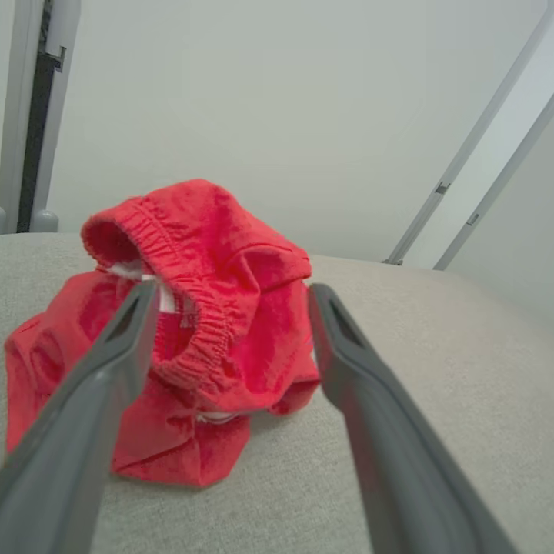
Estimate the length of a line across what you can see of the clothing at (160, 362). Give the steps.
Actual span ≈ 14.8 cm
Edges: (158, 189), (163, 482)
Span in the image = sqrt((163 - 158)^2 + (482 - 189)^2) = 293 px
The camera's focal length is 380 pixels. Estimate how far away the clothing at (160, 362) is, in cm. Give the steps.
Depth = focal length * actual span / span in the image = 380 * 14.8 / 293 = 19.2 cm
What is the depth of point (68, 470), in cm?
6.0
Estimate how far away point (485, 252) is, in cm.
100.7
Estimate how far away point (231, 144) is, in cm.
72.5
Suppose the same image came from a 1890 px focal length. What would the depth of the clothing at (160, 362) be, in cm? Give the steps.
Depth = focal length * actual span / span in the image = 1890 * 14.8 / 293 = 95.5 cm
